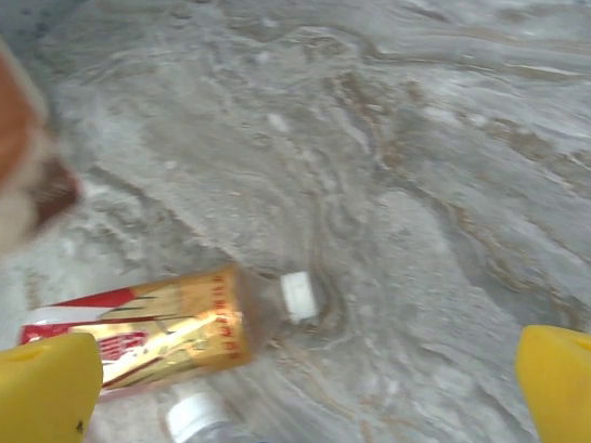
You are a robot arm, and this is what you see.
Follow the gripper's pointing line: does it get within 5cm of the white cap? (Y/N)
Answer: N
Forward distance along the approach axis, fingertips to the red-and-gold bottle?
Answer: Around 11.8cm to go.
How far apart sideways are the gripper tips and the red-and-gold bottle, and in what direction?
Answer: Approximately 8.3cm to the left.
